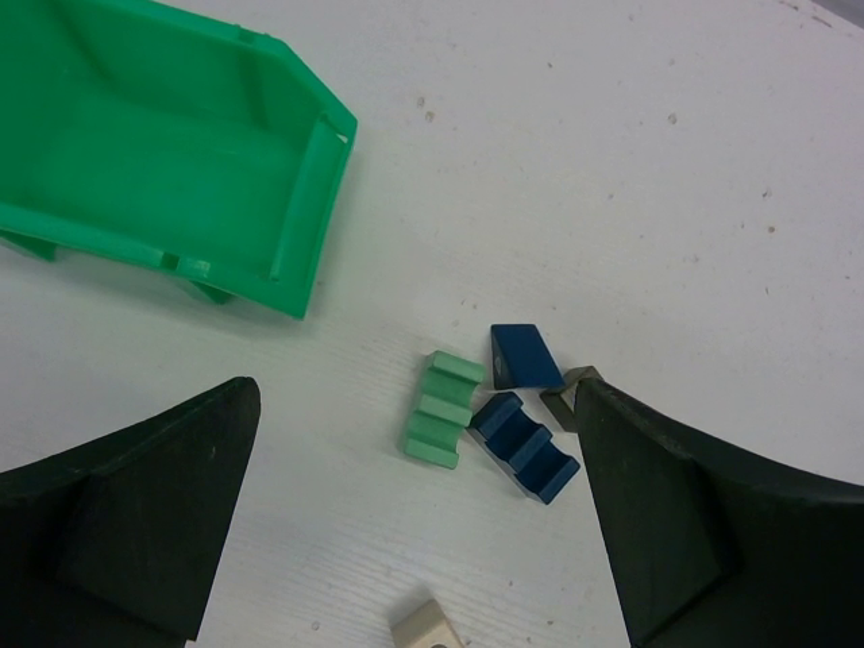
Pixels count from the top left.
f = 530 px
Query: Check whether the camera can see a pale cube. (yes/no)
Result: Yes
Query: Locate a dark blue wedge and estimate the distance from the camera (centimetres). Not visible? Then just say 'absent'.
Result: x=524, y=355, 30.6 cm
Query: Along the gripper's pointing direction, would the green notched block at x=440, y=408 lie beyond a 10 cm advance? (yes/no)
Not visible? Then just say 'absent'.
Result: No
Query: Find a blue notched block. Give the pixel, then the depth in centimetres. Not visible? Then just say 'absent'.
Result: x=524, y=446, 29.2 cm
